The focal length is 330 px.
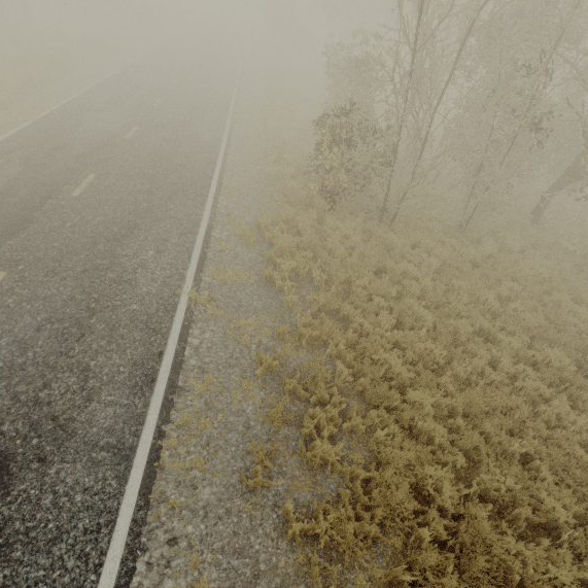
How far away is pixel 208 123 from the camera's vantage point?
16.6 meters

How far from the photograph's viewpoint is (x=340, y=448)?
5325 millimetres

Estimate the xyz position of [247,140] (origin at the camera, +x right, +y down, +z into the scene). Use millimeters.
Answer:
(-2219, -7375, 16148)

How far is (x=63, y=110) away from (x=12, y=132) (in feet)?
10.2

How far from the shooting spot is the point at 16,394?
5.17 meters

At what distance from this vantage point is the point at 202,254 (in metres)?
8.82

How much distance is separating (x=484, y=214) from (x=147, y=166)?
38.2 ft

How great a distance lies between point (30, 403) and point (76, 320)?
1741 mm

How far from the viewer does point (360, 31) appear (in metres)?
14.8

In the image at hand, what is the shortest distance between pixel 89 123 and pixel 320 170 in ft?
32.4

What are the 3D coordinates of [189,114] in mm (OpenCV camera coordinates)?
(-5203, -8964, 16893)

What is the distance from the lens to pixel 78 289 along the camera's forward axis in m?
6.99

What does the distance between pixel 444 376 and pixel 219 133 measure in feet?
47.7

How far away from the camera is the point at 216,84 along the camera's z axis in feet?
74.6

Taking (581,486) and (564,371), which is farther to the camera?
(564,371)

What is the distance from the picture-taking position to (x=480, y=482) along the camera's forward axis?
552 centimetres

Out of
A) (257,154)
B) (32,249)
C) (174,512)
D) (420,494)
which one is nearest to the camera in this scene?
(174,512)

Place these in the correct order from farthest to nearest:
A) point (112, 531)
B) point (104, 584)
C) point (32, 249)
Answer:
point (32, 249), point (112, 531), point (104, 584)

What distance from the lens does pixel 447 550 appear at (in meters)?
4.89

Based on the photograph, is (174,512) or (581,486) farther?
(581,486)

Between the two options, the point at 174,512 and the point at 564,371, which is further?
the point at 564,371

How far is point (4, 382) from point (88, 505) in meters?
2.51

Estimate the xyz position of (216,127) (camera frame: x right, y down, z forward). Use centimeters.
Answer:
(-376, -813, 1642)
